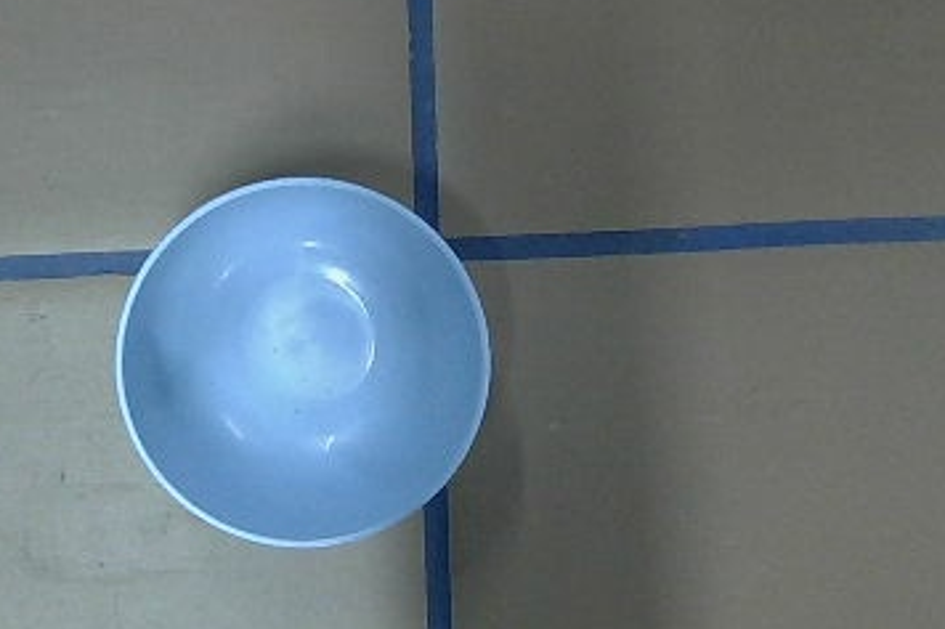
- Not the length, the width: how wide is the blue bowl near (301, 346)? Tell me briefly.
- 0.142m wide.
